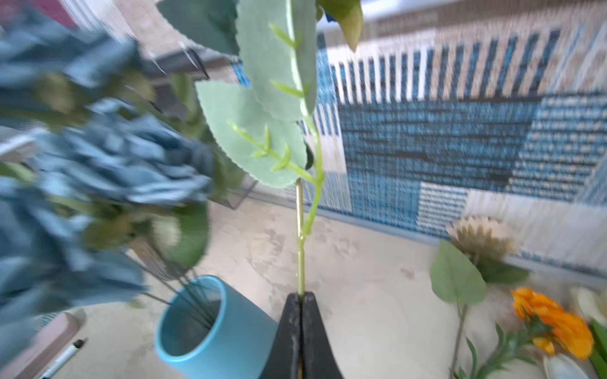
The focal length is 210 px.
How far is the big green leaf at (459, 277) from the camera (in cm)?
31.9
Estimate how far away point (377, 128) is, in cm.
36.4
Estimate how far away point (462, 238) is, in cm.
37.9
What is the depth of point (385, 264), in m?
0.41
